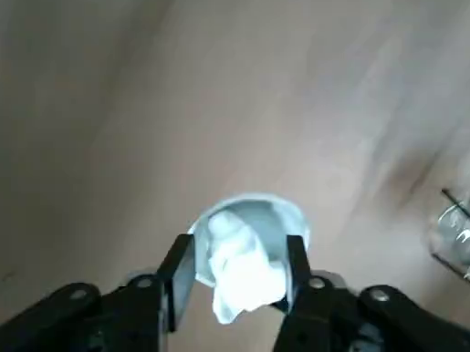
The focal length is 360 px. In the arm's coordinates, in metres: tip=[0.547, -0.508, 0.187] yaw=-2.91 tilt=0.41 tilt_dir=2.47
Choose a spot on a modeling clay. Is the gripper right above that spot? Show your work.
Modeling clay: at (241, 270)
Going straight down, the gripper lands at: (242, 252)
Error right in the image ≈ -0.004 m
Error up in the image ≈ 0.006 m, after correcting for the viewing angle (in raw pixels, the point is below the landing spot)
Image right, in the arm's axes = (cos(yaw), sin(yaw)) = (cos(-2.91), sin(-2.91)) = (-0.973, -0.230)
Image up, in the arm's axes = (-sin(yaw), cos(yaw)) = (0.230, -0.973)
Move = error right × image right + error up × image up = -0.004 × (-0.973, -0.230) + 0.006 × (0.230, -0.973) = (0.005, -0.005) m
Target = tip + move = (0.547, -0.508) + (0.005, -0.005) = (0.552, -0.513) m
Distance to move = √(0.005² + (-0.005)²) = 0.007 m
Lined up (within 0.02 m)? 0.007 < 0.02, so yes
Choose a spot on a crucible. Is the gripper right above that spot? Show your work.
Crucible: at (277, 220)
Going straight down, the gripper lands at: (242, 252)
Error right in the image ≈ 0.019 m
Error up in the image ≈ 0.009 m
Image right, in the arm's axes = (cos(yaw), sin(yaw)) = (cos(-2.91), sin(-2.91)) = (-0.973, -0.230)
Image up, in the arm's axes = (-sin(yaw), cos(yaw)) = (0.230, -0.973)
Move = error right × image right + error up × image up = 0.019 × (-0.973, -0.230) + 0.009 × (0.230, -0.973) = (-0.016, -0.013) m
Target = tip + move = (0.547, -0.508) + (-0.016, -0.013) = (0.531, -0.521) m
Distance to move = √((-0.016)² + (-0.013)²) = 0.021 m
Lined up (within 0.02 m)? 0.021 ≥ 0.02, so no
